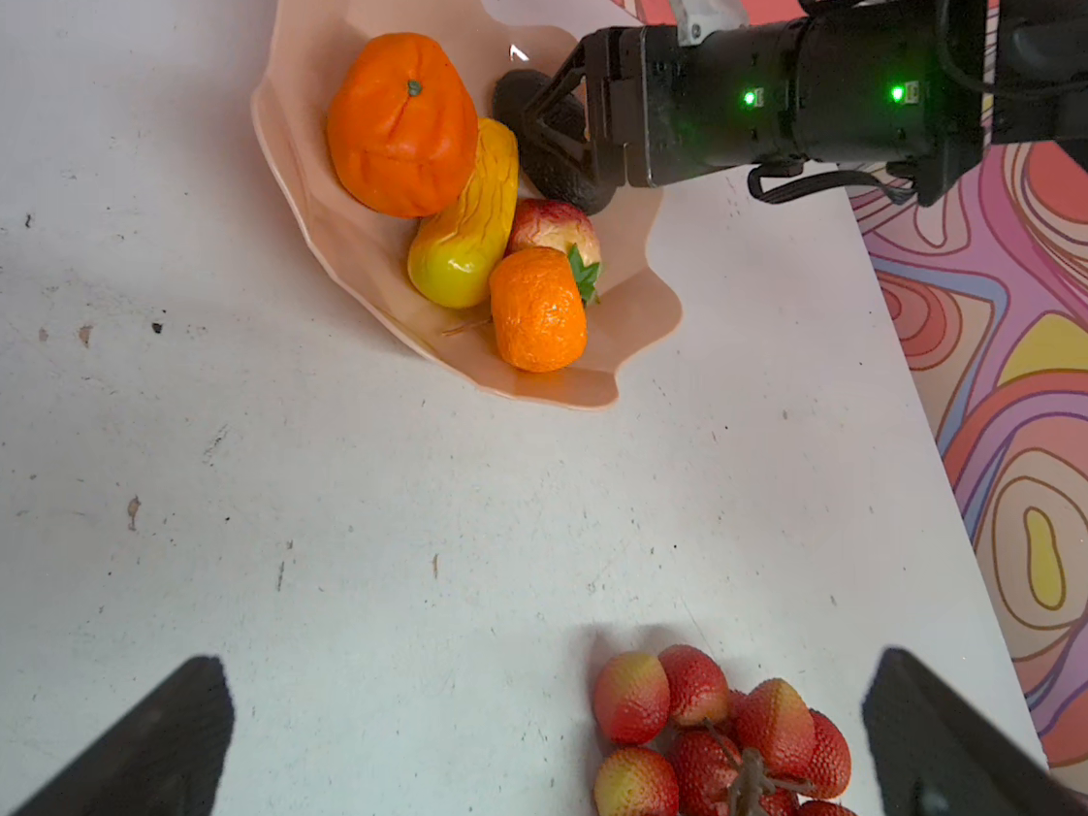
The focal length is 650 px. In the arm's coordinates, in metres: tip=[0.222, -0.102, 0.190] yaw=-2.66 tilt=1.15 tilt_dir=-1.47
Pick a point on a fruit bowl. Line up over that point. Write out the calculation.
Fruit bowl: at (336, 10)
Going straight down, the gripper lands at: (176, 734)
Offset right in the image ≈ -0.016 m, after correcting for the viewing angle (in raw pixels, the point is right of the landing spot)
Offset up in the image ≈ 0.288 m
Image right, in the arm's axes = (cos(yaw), sin(yaw)) = (cos(-2.66), sin(-2.66)) = (-0.886, -0.463)
Image up, in the arm's axes = (-sin(yaw), cos(yaw)) = (0.463, -0.886)
Move = offset right × image right + offset up × image up = -0.016 × (-0.886, -0.463) + 0.288 × (0.463, -0.886) = (0.148, -0.248) m
Goal = tip + move = (0.222, -0.102) + (0.148, -0.248) = (0.370, -0.350) m
Length of the move = √(0.148² + (-0.248)²) = 0.289 m
Lined up before the move (within 0.02 m)? 0.289 ≥ 0.02, so no
